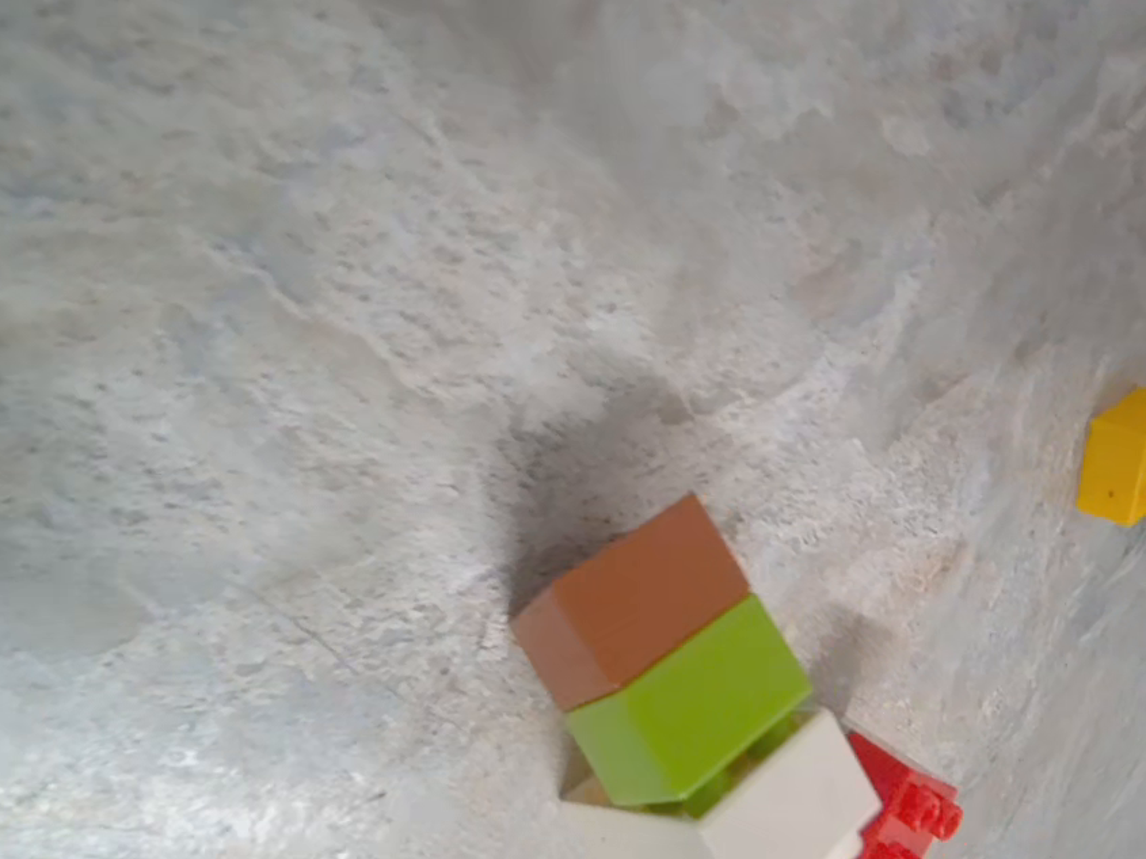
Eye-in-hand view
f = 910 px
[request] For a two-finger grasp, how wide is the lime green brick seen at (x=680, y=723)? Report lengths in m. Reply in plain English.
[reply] The lime green brick seen at (x=680, y=723) measures 0.019 meters across.
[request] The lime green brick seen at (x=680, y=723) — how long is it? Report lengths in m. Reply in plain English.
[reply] The actual length of the lime green brick seen at (x=680, y=723) is close to 0.039 meters.
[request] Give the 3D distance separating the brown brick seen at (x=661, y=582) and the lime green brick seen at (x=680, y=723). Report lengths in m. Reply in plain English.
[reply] The brown brick seen at (x=661, y=582) and the lime green brick seen at (x=680, y=723) sit about 0.021 meters from each other.
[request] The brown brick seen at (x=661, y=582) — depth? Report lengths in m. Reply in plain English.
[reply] Seen from the camera, the brown brick seen at (x=661, y=582) lies at a depth of 0.147 meters.
